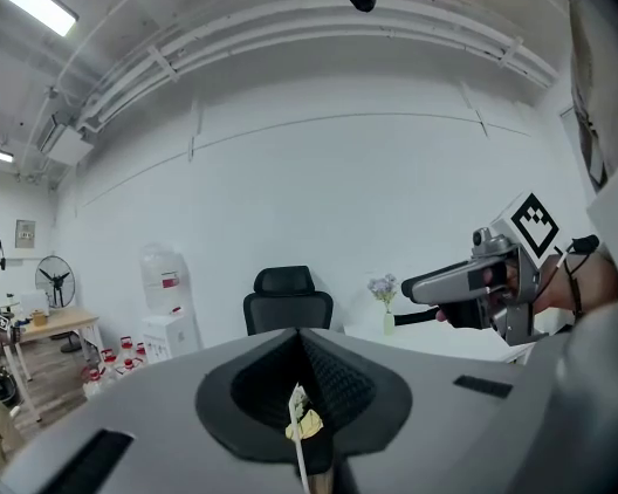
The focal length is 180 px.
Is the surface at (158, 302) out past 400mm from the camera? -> Yes.
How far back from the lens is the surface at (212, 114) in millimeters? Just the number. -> 1173
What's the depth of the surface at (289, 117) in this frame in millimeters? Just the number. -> 1111
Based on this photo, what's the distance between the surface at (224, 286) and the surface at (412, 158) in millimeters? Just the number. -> 1559
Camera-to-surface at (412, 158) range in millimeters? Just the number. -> 1030
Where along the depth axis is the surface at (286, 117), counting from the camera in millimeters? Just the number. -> 1113
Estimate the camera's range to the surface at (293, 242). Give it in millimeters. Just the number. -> 1093
